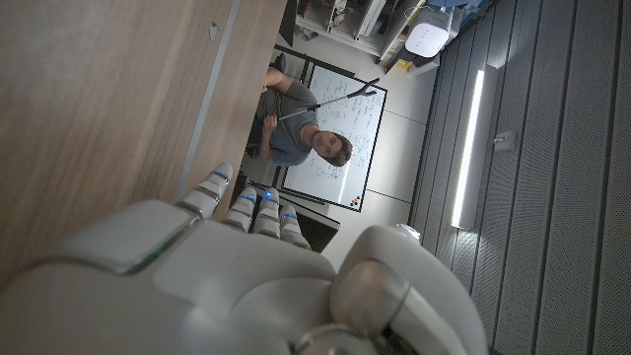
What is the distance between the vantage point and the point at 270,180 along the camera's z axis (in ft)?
6.202

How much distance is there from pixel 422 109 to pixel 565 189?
4.896 feet

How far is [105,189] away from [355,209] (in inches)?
78.13

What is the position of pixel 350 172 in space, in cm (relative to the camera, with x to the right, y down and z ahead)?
(36.9, -9.3, 204.7)

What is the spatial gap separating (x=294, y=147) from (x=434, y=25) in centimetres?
132.2

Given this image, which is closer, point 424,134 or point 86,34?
point 86,34

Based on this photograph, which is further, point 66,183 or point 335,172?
point 335,172

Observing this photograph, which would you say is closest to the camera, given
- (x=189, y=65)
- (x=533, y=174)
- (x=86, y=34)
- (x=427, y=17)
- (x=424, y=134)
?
(x=86, y=34)

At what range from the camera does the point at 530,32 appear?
1524 mm

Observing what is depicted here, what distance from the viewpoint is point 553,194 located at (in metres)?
1.198

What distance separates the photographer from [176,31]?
0.175m

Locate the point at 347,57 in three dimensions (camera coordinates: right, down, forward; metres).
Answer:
(0.370, -1.177, 2.223)

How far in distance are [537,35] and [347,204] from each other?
1.722m

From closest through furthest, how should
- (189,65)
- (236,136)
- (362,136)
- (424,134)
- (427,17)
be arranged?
1. (189,65)
2. (236,136)
3. (427,17)
4. (362,136)
5. (424,134)

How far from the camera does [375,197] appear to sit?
2.335 metres

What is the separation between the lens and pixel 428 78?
2435 mm

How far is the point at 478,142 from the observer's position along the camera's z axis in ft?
5.425

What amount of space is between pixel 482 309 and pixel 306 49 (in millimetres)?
2378

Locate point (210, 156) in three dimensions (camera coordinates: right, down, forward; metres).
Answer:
(-0.144, -0.035, 0.313)

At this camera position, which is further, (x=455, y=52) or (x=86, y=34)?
(x=455, y=52)

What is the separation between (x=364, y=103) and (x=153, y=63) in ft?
6.860

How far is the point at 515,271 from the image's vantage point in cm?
128.4

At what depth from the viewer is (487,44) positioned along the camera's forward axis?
187.1cm
